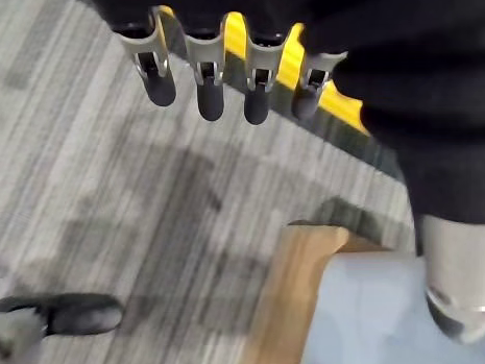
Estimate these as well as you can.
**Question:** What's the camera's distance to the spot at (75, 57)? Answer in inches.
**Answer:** 22.2 inches, roughly.

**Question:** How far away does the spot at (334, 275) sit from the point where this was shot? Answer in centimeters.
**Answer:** Approximately 47.3 centimeters.

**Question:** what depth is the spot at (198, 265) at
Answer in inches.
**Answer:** 22.3 inches or so.

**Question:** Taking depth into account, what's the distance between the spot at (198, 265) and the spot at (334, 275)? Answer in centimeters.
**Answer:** Roughly 23.7 centimeters.

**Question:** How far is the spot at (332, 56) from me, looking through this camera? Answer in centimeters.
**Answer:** I'd say 16.3 centimeters.

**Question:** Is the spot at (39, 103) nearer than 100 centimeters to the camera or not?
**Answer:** yes

